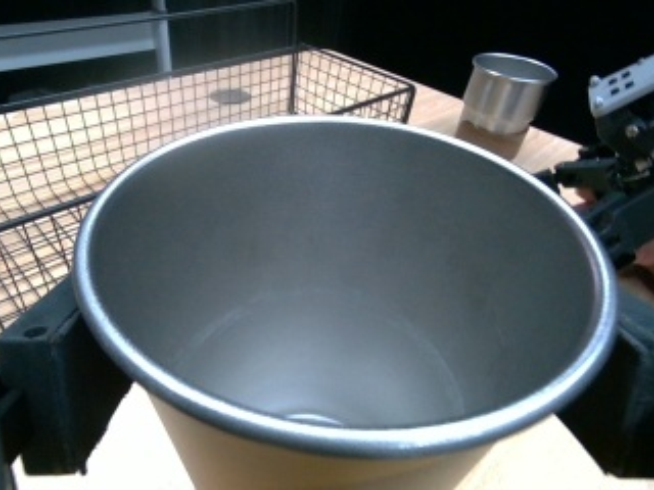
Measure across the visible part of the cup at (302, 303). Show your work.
Real size: about 6.8 cm
Opposite edges: (80, 303), (616, 303)
Size in the image = 616 - 80 = 536 px
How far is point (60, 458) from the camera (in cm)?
6.7
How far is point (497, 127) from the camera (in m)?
0.430
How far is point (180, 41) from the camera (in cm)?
217.6
